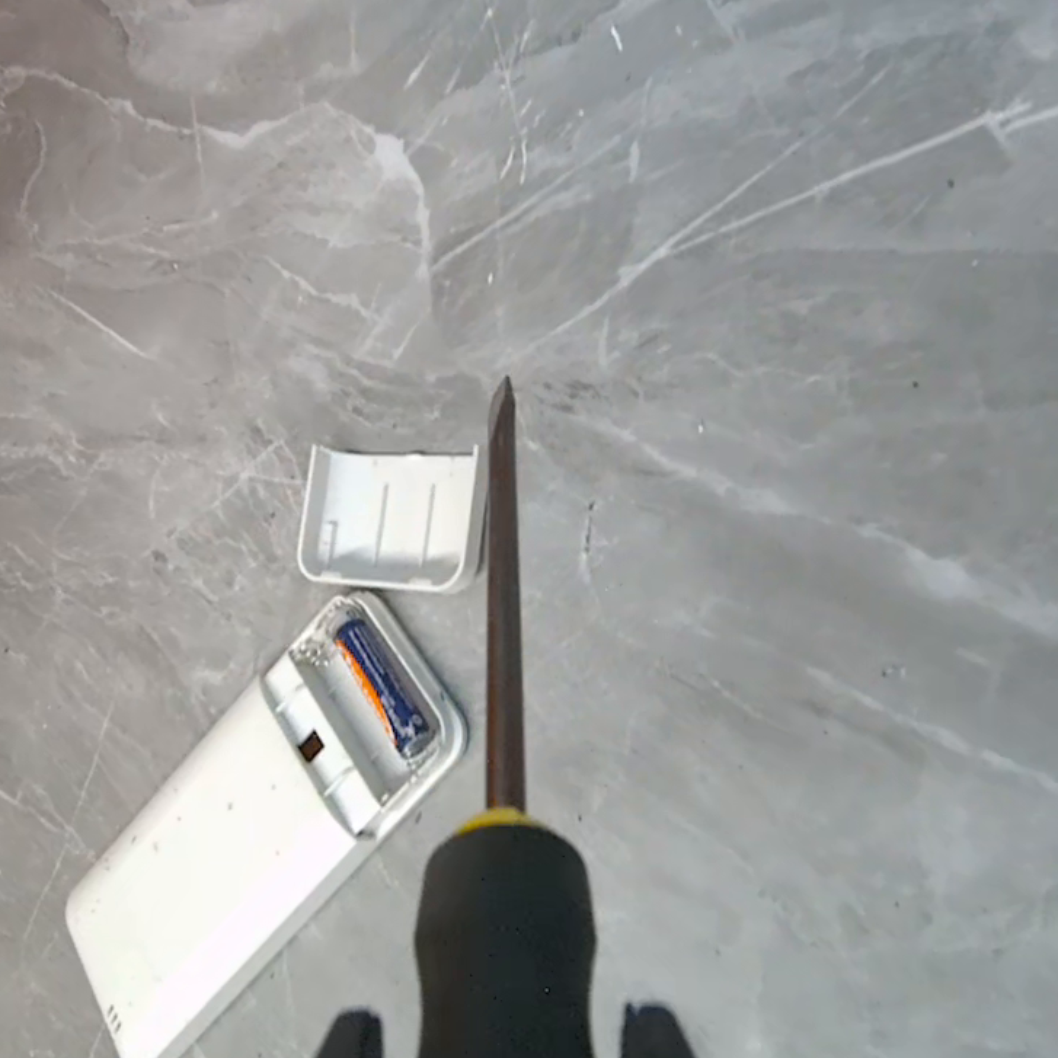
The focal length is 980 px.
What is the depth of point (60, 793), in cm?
31.8
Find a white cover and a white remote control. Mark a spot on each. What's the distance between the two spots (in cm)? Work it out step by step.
White cover: at (390, 517), depth ~ 28.0 cm
White remote control: at (226, 863), depth ~ 26.5 cm
Offset across the image ~ 9.7 cm
Depth offset = 28.0 - 26.5 = 1.5 cm
Distance = sqrt(offset across the image**2 + depth offset**2) = sqrt(9.7**2 + 1.5**2) = 9.8 cm
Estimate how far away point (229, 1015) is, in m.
0.28
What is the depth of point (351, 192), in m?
0.31
